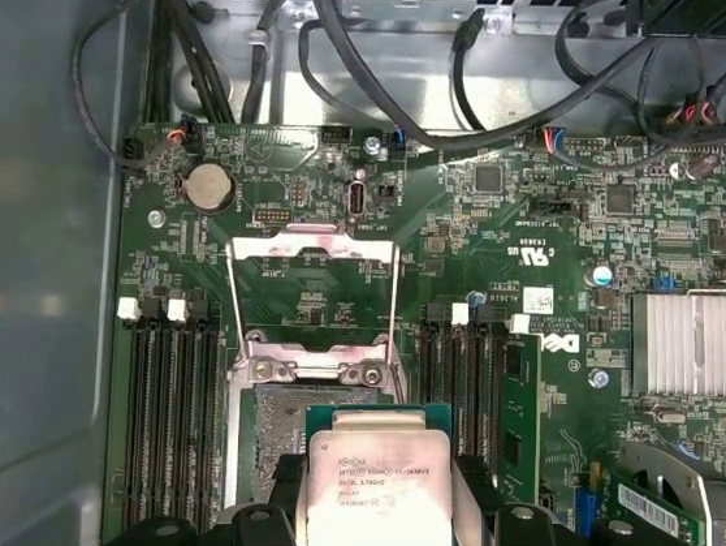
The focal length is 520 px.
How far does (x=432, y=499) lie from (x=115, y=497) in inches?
5.65

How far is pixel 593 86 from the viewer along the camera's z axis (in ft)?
0.710

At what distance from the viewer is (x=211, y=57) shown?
251 mm

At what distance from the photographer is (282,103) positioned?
0.807 feet

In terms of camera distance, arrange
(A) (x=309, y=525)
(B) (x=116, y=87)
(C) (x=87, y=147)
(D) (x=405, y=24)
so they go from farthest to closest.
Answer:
(D) (x=405, y=24)
(B) (x=116, y=87)
(C) (x=87, y=147)
(A) (x=309, y=525)

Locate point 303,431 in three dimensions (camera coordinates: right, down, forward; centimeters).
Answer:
(-2.5, 6.7, 21.6)

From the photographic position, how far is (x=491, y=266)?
0.744ft

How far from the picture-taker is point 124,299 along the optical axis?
206 millimetres

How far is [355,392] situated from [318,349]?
24 mm

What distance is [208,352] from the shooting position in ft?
0.720

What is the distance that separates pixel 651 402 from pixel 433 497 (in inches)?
4.85

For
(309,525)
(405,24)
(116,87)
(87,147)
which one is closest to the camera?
(309,525)

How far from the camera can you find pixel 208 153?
0.229 metres

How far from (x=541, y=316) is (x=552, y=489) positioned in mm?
73

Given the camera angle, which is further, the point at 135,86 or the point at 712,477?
the point at 135,86

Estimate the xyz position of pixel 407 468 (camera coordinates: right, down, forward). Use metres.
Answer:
(0.014, 0.059, 0.156)

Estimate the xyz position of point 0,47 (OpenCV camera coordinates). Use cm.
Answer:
(-10.8, -6.7, 15.0)

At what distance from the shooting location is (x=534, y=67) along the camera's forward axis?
24.8 centimetres

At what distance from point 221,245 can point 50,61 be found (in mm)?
92

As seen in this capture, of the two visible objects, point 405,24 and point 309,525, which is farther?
point 405,24

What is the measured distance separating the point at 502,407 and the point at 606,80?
5.59 inches

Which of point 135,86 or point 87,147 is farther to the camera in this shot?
point 135,86

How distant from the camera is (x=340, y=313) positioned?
224 millimetres
